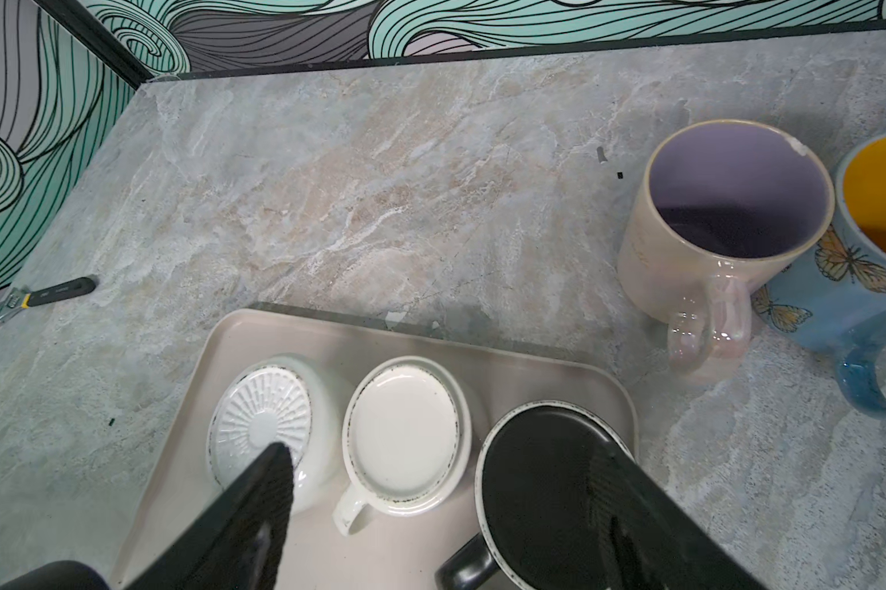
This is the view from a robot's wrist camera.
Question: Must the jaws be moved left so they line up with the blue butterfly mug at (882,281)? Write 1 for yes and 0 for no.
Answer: 0

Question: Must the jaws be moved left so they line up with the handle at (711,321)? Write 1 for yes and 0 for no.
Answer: 0

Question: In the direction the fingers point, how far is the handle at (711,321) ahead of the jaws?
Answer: Still 9.9 centimeters.

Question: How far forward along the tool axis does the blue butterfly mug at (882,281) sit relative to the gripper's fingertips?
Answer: Approximately 9.2 centimeters.

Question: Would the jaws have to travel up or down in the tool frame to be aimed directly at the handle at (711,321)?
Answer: It's down.

